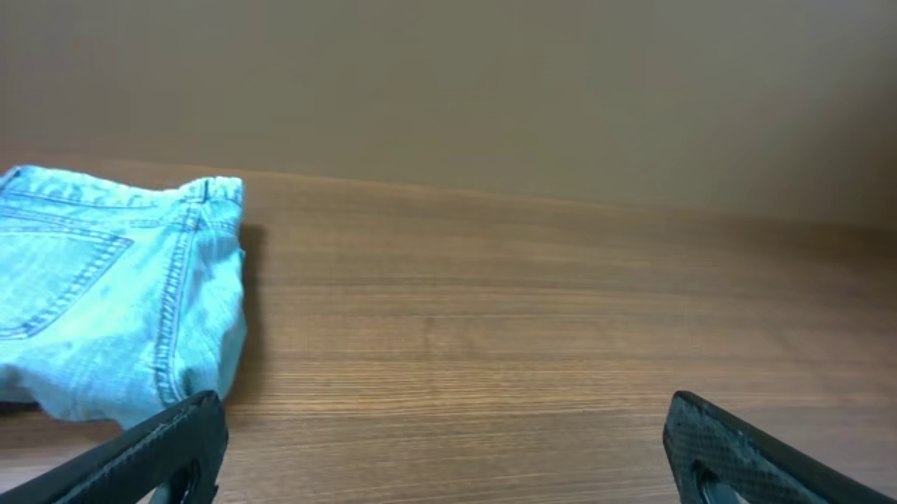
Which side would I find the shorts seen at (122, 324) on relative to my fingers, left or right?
Left, I think.

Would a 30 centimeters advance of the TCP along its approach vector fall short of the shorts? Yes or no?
No.

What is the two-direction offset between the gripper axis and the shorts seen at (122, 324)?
The gripper should go 19.0 centimeters to the left and 8.1 centimeters down.

